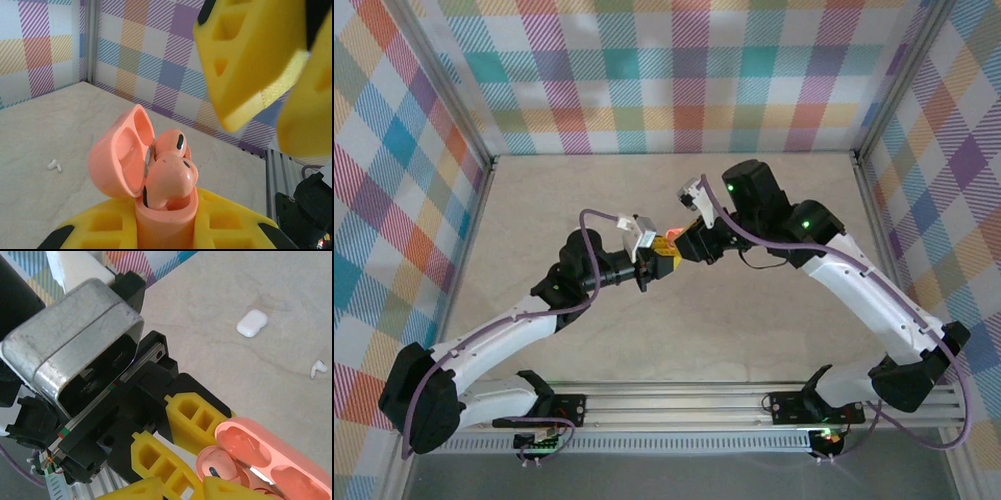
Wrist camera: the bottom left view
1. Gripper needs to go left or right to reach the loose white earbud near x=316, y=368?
right
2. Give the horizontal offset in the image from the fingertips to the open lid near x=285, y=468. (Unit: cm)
4.8 right
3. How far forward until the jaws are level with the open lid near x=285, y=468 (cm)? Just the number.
1.7
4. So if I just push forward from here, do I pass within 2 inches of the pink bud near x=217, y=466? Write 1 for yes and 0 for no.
1
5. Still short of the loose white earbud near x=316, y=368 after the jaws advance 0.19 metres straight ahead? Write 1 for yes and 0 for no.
1
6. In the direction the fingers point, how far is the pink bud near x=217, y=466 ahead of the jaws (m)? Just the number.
0.021
